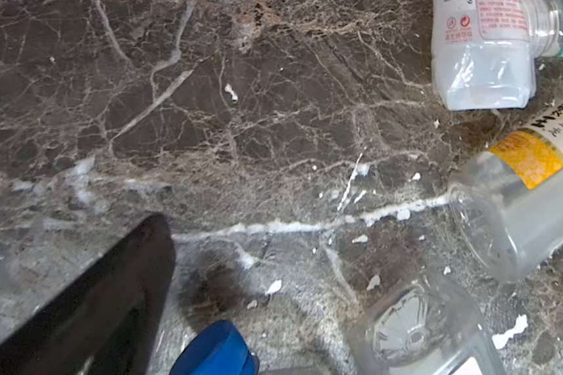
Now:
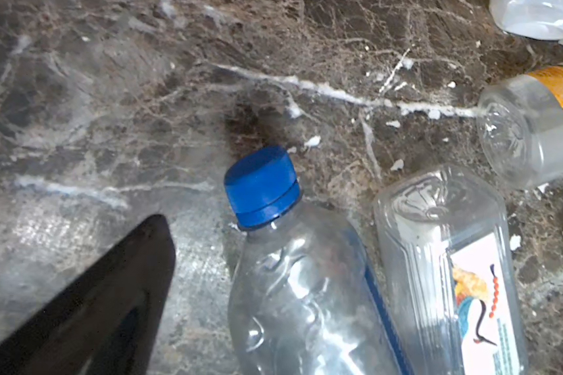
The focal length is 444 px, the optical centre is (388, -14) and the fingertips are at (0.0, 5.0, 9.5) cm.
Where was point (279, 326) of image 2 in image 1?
out of view
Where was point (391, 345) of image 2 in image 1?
out of view
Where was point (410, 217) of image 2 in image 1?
[388, 357]
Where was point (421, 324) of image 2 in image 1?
out of view
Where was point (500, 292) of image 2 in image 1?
out of view
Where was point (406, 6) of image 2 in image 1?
[349, 109]
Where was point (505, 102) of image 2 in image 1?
[470, 190]
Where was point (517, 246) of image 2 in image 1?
[525, 327]
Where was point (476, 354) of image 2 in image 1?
out of view
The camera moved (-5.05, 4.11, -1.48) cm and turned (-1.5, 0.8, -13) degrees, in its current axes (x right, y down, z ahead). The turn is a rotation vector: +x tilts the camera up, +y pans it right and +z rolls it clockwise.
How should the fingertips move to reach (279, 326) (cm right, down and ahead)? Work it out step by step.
Same point in image 1: out of view, so can't triangulate
Depth by eye: about 17.6 cm
Right of the camera: about -4.3 cm
Down from the camera: about 12.7 cm
Offset = (right, down, depth) - fingertips = (-4.3, 12.7, 17.6) - (0.0, 5.0, 9.5) = (-4.3, 7.7, 8.1) cm
Is that point where the fingertips would close? no
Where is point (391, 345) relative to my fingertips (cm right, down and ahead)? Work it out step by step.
Same point in image 1: out of view, so can't triangulate
Depth by eye: about 19.1 cm
Right of the camera: about 0.2 cm
Down from the camera: about 14.5 cm
Offset = (right, down, depth) - fingertips = (0.2, 14.5, 19.1) - (0.0, 5.0, 9.5) = (0.2, 9.5, 9.6) cm
Is that point where the fingertips would close? no
